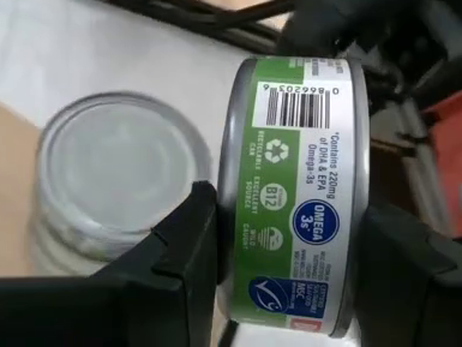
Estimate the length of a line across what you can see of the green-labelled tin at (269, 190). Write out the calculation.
Physical span ≈ 3.4 cm
Endpoints: (217, 184), (366, 201)
Span in the image = √((366 − 217)² + (201 − 184)²) = 150 px
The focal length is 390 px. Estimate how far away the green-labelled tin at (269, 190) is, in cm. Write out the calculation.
Depth = focal length × physical span ÷ span in the image = 390 × 3.4 ÷ 150 = 8.8 cm
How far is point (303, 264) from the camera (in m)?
0.09
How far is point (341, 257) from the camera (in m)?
0.09
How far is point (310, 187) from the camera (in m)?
0.09
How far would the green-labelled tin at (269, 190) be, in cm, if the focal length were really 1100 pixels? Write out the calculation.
Depth = focal length × physical span ÷ span in the image = 1100 × 3.4 ÷ 150 = 24.9 cm
